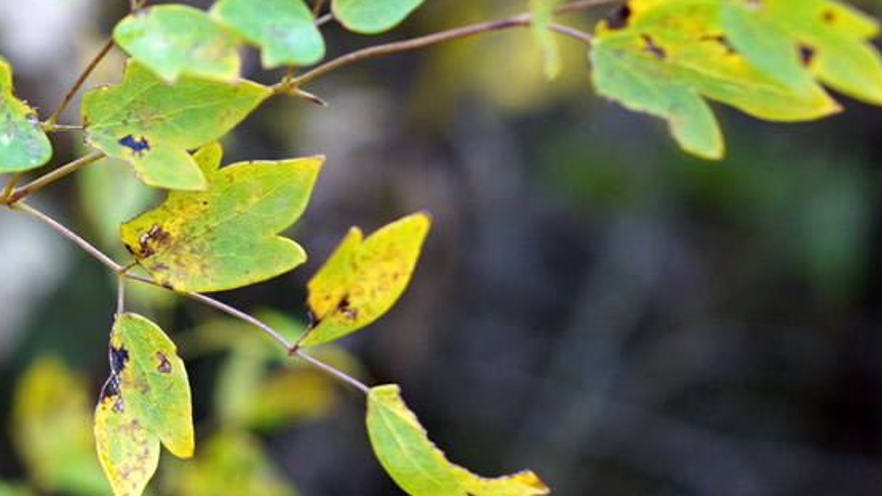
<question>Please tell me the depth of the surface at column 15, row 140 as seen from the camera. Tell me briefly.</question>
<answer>Depth: 17.5 centimetres.</answer>
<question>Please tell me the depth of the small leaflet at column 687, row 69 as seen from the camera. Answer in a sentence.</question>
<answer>It's about 19.2 centimetres away.</answer>
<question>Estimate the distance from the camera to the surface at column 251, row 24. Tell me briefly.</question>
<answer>Somewhere near 17.2 centimetres.</answer>
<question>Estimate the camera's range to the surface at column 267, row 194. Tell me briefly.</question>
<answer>Looks like 18.0 centimetres.</answer>
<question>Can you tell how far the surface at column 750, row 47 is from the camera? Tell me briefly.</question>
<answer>19.2 centimetres from the camera.</answer>
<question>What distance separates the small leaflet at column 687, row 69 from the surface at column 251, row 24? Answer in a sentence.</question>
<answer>I'd say 5.2 centimetres.</answer>
